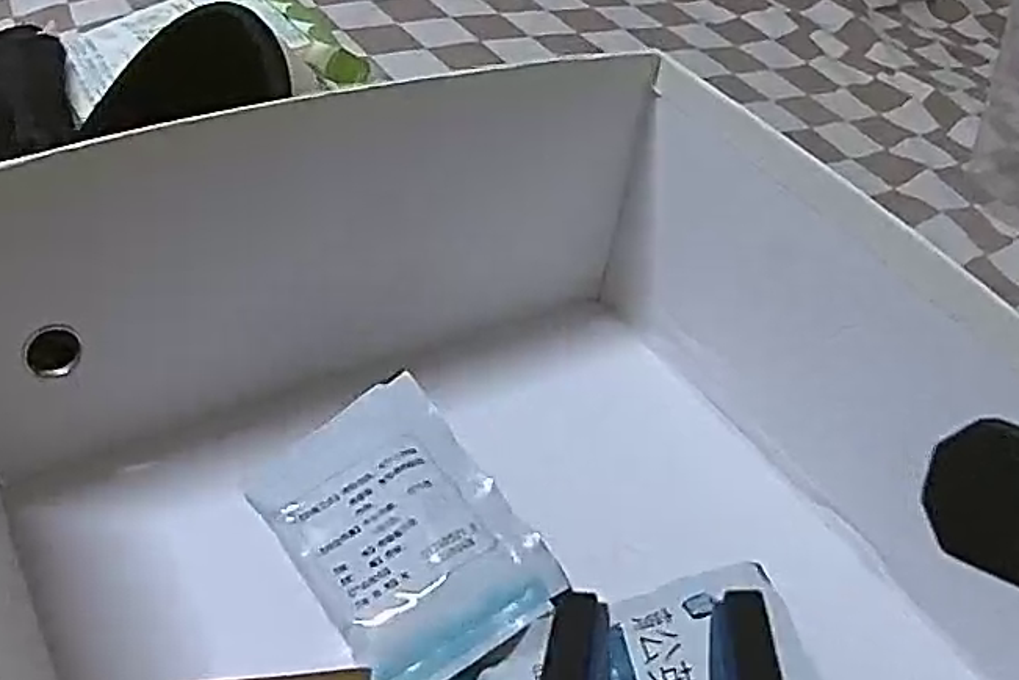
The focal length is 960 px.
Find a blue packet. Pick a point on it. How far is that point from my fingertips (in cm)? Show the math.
Where the fingertips would meet: at (650, 629), depth: about 13.1 cm
Blue packet: at (396, 531), depth: about 27.4 cm
Ahead = object depth - fingertip depth = 27.4 - 13.1 = 14.3 cm
Right of the fingertips: about -7.5 cm
Down from the fingertips: about 1.0 cm
Straight-line distance = sqrt(ahead^2 + right^2 + down^2) = sqrt(14.3^2 + (-7.5)^2 + 1.0^2) = 16.2 cm
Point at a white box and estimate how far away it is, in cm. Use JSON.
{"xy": [692, 347], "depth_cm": 37.3}
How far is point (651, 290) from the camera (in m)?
0.382
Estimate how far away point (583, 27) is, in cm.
63.3
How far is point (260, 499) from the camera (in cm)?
28.5
